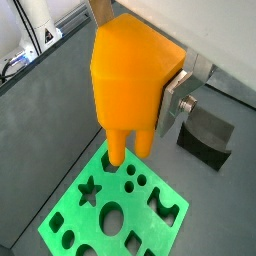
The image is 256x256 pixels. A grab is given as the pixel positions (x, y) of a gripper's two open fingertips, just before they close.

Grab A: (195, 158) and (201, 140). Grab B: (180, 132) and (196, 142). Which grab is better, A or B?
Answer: A

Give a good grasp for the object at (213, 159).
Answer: [[200, 161], [211, 143]]

